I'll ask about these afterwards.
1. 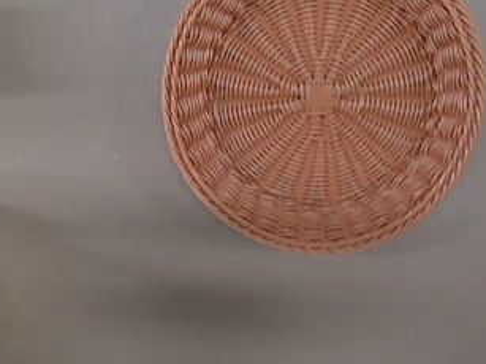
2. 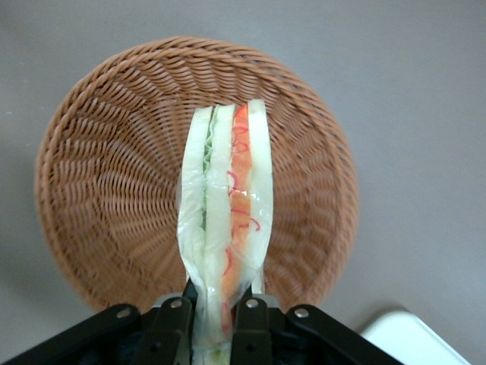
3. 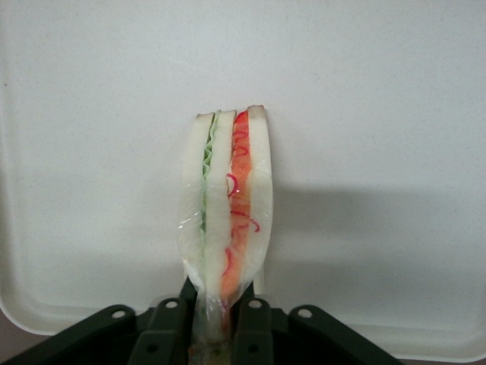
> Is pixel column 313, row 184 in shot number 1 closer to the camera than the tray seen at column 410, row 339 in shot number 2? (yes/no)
No.
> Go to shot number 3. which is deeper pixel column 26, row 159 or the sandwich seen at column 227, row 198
Pixel column 26, row 159.
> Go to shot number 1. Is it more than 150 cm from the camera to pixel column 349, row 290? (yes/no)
No.
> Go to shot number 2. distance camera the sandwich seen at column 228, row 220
13.8 cm.
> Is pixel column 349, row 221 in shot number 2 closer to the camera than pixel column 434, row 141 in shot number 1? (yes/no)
Yes.
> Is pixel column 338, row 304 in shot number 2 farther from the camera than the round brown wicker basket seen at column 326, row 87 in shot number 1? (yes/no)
No.
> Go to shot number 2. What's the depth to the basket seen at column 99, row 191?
31.0 cm.
